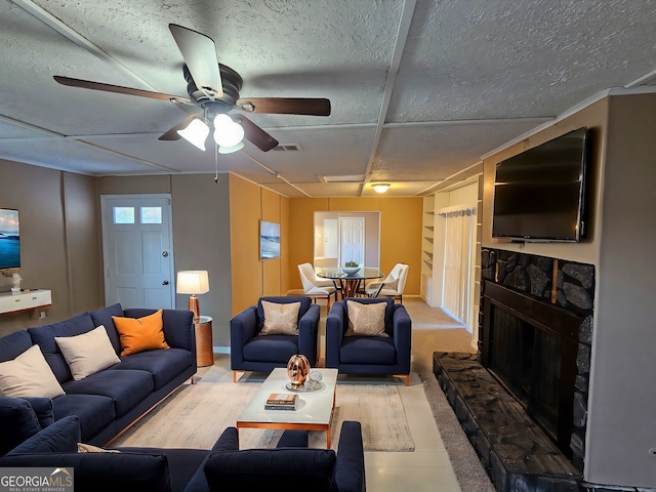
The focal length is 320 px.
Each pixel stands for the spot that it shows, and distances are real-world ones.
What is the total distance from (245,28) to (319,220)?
6.85 m

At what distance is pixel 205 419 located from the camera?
271cm

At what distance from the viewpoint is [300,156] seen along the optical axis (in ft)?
10.8

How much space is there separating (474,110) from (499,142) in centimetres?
95

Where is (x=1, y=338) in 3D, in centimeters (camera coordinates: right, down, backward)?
(-231, 66, -223)

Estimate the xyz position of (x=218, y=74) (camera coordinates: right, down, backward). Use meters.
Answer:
(-0.44, -0.69, -1.26)

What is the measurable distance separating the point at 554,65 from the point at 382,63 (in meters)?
0.83

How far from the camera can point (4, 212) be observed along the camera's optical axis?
3361 mm

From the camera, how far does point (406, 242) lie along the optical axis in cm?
752

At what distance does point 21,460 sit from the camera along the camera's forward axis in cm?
116

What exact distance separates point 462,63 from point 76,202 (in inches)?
190

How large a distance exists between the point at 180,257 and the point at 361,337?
265 cm

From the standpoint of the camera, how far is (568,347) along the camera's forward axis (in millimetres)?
2043

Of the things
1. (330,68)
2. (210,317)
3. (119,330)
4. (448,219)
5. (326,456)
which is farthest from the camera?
(448,219)

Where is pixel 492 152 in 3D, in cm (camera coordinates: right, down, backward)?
(164, -93, -314)

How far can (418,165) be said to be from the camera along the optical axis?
3746 mm

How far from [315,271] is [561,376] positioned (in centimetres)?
550

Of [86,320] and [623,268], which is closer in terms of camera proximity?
[623,268]

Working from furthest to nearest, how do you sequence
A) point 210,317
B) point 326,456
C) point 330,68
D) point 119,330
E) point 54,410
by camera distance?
1. point 210,317
2. point 119,330
3. point 54,410
4. point 330,68
5. point 326,456

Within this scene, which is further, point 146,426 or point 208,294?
point 208,294

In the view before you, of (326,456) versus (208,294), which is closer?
(326,456)

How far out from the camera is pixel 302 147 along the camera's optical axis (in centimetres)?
294

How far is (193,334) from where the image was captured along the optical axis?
3.32 m
